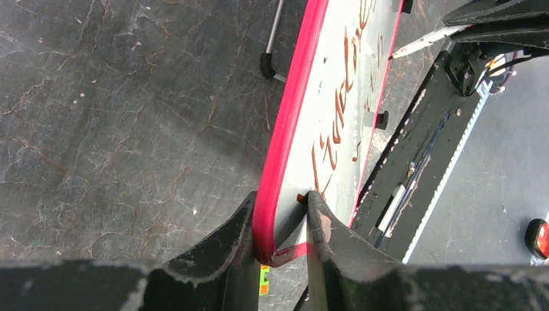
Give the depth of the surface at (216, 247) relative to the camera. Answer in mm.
87 mm from the camera.
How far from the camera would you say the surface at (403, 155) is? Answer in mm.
445 mm from the camera.
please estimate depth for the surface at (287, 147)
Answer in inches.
Around 4.2 in.
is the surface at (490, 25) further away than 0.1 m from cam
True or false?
True.
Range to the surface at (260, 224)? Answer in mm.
Roughly 111 mm.
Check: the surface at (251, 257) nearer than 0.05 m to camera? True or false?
False.
